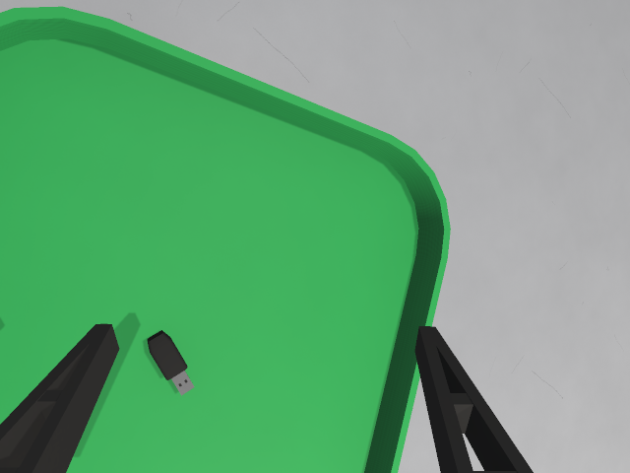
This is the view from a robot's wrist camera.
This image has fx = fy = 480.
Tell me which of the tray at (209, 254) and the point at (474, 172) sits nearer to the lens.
The tray at (209, 254).
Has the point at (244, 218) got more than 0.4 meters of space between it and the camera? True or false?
False.
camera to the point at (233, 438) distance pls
0.287 meters.
